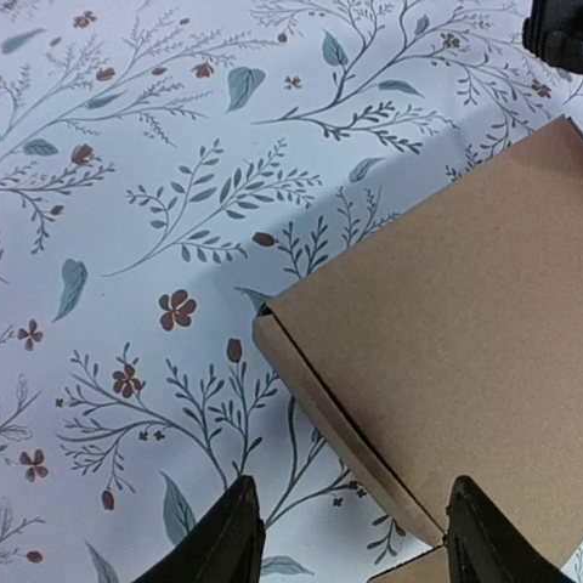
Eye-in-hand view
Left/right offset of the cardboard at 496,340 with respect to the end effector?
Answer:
Right: 4.8 cm
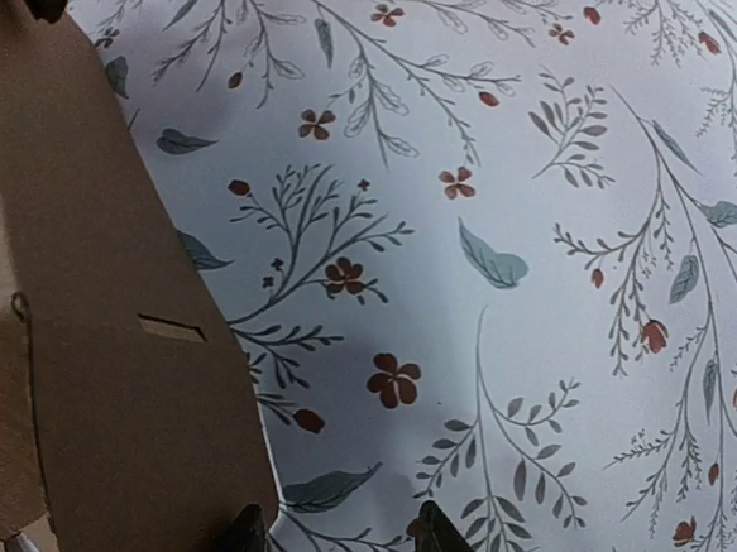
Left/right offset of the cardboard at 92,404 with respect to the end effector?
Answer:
Left: 3.7 cm
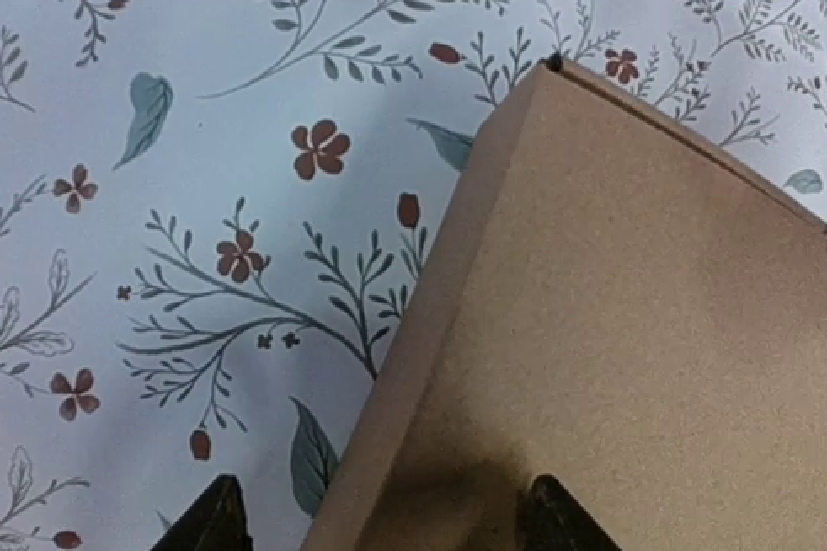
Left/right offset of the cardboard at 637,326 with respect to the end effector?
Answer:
Right: 4.9 cm
